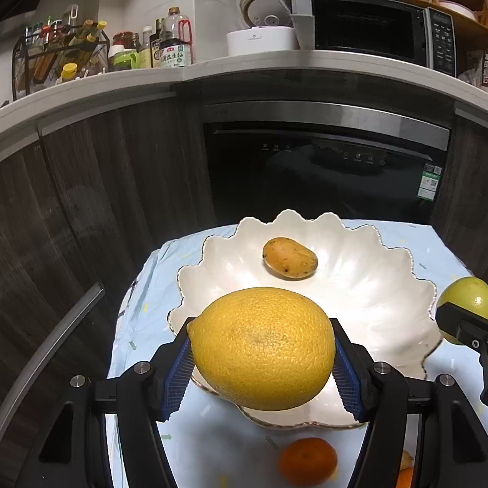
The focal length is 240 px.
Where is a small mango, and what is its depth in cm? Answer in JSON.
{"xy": [289, 257], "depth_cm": 29.8}
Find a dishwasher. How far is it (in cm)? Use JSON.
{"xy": [322, 173], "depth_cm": 50.1}
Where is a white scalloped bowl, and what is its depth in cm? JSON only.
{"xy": [375, 303], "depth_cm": 27.1}
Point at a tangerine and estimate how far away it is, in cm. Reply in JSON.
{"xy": [307, 461], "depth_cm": 12.7}
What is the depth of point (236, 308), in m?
0.082
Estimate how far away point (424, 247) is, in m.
0.360
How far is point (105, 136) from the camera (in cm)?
32.5
